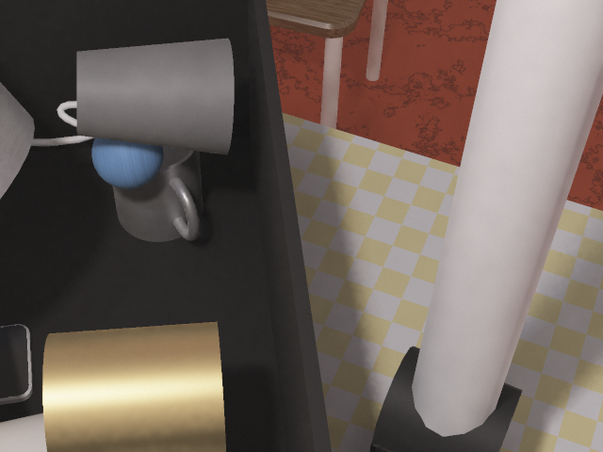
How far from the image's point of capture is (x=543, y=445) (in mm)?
849

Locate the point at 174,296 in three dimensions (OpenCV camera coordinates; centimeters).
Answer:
(-10.9, 6.0, 92.6)

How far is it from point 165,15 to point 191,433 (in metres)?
0.402

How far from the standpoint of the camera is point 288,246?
689mm

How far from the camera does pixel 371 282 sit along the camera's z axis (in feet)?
3.098

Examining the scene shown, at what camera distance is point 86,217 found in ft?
3.209

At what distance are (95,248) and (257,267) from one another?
0.477 ft

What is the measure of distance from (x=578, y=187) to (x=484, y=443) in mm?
1467

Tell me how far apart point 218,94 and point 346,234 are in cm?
24.0

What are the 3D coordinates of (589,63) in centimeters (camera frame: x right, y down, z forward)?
(12.5, -7.1, 46.8)

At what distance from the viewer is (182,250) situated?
3.142 feet

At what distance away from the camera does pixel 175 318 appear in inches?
35.88

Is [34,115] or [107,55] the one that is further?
[34,115]

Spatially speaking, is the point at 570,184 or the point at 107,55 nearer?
the point at 570,184

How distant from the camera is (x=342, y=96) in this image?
2.238 meters

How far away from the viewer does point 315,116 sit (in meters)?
2.199

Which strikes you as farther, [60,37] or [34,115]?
[34,115]
